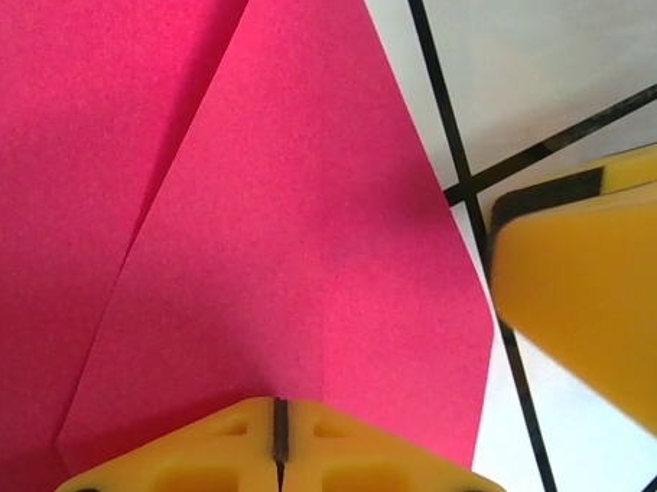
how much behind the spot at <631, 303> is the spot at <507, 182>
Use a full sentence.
The offset in depth of the spot at <507, 182> relative to the spot at <631, 303> is 5.7cm.
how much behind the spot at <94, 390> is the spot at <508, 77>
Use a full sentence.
The offset in depth of the spot at <508, 77> relative to the spot at <94, 390> is 5.0cm.
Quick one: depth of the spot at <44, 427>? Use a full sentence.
The distance from the camera to the spot at <44, 427> is 7.6cm.
